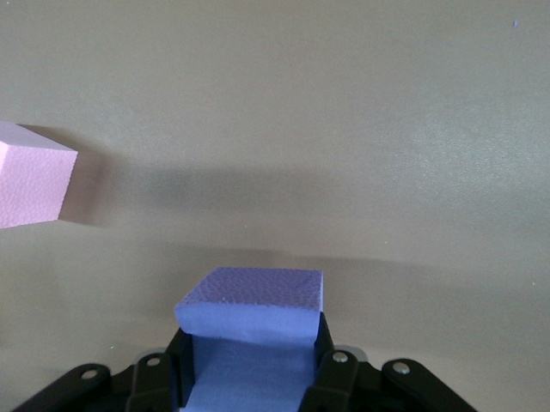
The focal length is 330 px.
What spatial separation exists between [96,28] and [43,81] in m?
0.061

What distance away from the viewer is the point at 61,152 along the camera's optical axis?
248 mm

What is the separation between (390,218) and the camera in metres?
0.232

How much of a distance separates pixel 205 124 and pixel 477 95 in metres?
0.186

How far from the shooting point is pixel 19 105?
0.879 ft

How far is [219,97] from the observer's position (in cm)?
24.2

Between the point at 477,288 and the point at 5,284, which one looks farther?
the point at 5,284

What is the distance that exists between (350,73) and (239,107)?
8.1cm

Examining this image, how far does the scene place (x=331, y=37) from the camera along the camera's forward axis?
226 mm

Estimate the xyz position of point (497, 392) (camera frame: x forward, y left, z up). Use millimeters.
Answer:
(233, -155, -131)

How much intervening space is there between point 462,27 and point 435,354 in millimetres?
224

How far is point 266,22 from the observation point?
0.231m

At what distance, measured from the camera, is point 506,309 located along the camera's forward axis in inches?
8.90

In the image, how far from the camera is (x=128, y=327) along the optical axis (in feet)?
0.891

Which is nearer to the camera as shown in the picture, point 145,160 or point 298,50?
point 298,50

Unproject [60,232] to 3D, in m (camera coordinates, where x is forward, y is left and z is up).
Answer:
(0.274, 0.180, -0.021)

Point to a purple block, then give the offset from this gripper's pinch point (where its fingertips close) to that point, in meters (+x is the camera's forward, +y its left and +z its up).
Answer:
[253, 335], offset (-0.031, -0.002, 0.009)

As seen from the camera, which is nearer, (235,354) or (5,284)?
(235,354)
